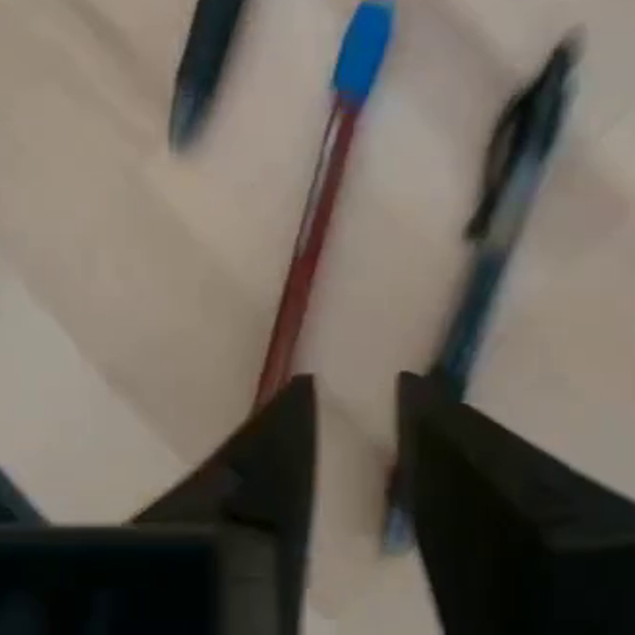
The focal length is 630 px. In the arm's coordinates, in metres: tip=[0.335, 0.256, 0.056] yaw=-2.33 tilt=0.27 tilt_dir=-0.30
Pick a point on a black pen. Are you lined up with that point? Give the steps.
Black pen: at (495, 230)
Going straight down, the gripper lands at: (362, 337)
Gap right in the picture: about 0.033 m
Gap up in the picture: about 0.028 m
Picture right, in the arm's axes = (cos(yaw), sin(yaw)) = (cos(-2.33), sin(-2.33)) = (-0.688, -0.725)
Picture up, in the arm's axes = (-sin(yaw), cos(yaw)) = (0.725, -0.688)
Move = gap right * picture right + gap up * picture up = 0.033 * (-0.688, -0.725) + 0.028 * (0.725, -0.688) = (-0.002, -0.043) m
New position = tip + move = (0.335, 0.256) + (-0.002, -0.043) = (0.333, 0.213) m
Distance to move = sqrt((-0.002)^2 + (-0.043)^2) = 0.043 m
Lined up (within 0.02 m)? 0.043 >= 0.02, so no
